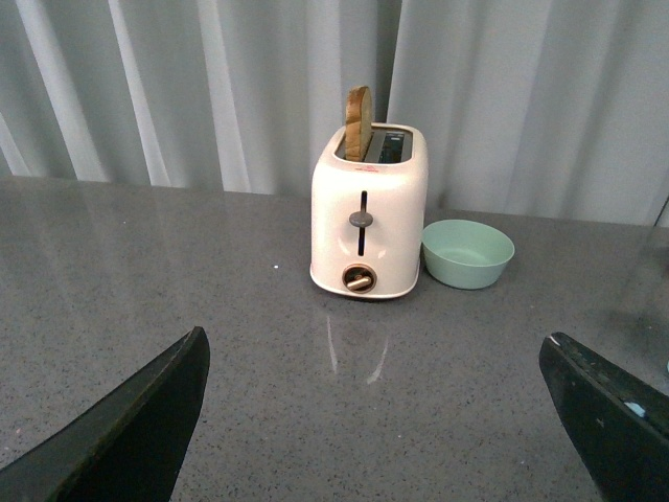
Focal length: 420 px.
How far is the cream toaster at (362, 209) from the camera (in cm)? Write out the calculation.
Physical size ≈ 12.0 cm
Edges: (312, 204), (422, 215)
Apparent size = sqrt((422 - 312)^2 + (215 - 204)^2) = 111 px
Depth = focal length * physical size / apparent size = 420 * 12.0 / 111 = 45.4 cm
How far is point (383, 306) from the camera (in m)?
0.50
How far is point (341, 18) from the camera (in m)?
0.57
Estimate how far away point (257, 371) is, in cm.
41.2
